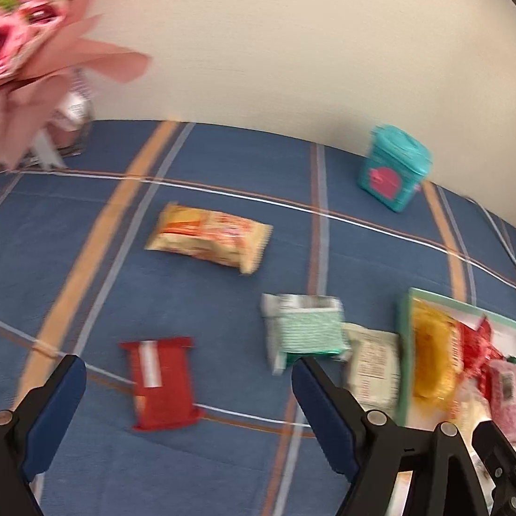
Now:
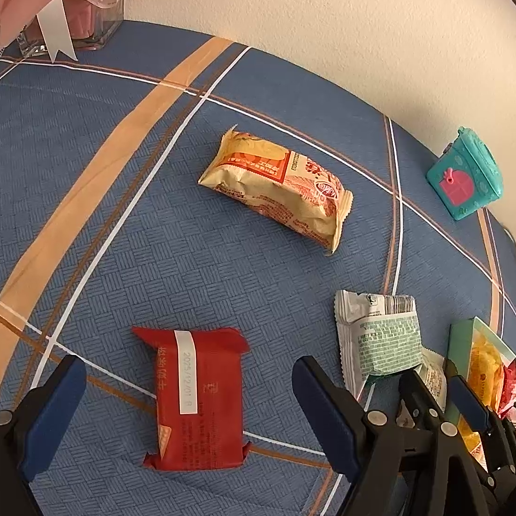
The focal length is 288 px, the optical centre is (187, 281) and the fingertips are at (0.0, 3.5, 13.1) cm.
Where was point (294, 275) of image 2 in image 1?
[228, 294]
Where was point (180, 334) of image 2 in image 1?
[146, 343]
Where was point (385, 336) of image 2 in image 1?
[302, 324]
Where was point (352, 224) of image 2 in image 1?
[272, 247]
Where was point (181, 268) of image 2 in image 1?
[149, 304]
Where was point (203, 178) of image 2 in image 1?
[152, 245]
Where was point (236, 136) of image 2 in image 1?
[173, 210]
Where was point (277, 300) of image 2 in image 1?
[217, 313]
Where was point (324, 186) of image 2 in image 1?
[230, 230]
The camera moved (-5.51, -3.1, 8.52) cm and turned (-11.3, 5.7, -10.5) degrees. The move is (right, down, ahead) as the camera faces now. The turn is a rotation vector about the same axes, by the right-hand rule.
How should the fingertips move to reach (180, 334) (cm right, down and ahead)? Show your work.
Match in image 1: (146, 343)
Lens distortion: small
Corrected for the turn = (146, 343) rotated by (11.3, -5.7, 10.5) degrees = (112, 275)
Disparity in x = 112 − 180 = -68 px
Pixels from centre = 112 − 187 = -75 px
Depth = (focal length × move right − pixels from centre × move ahead) ÷ disparity = (288 × (-5.51) − (-75) × 8.52) ÷ (-68) = (-1586.88 − (-639)) ÷ (-68) = -947.88 ÷ (-68) = 13.9 cm
Right of the camera = (x − centre x) × depth ÷ focal length = (180 − 187) × 13.9 ÷ 288 = -0.3 cm
Down from the camera = (y − centre y) × depth ÷ focal length = (334 − 281) × 13.9 ÷ 288 = 2.6 cm
From the fingertips = (right, down, depth) − fingertips = (-0.3, 2.6, 13.9) − (0.0, 3.5, 13.1) = (-0.3, -0.9, 0.8) cm
Is that point where the fingertips would close? maybe
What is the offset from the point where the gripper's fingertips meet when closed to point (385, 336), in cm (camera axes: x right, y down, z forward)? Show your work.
Match in image 1: (302, 324)
Lens distortion: too large to triangulate
Depth ≈ 14.1 cm
Right of the camera ≈ 11.9 cm
Down from the camera ≈ 3.3 cm
From the fingertips = (right, down, depth) − fingertips = (11.9, 3.3, 14.1) − (0.0, 3.5, 13.1) = (11.9, -0.2, 1.0) cm
Is that point where the fingertips would close? no
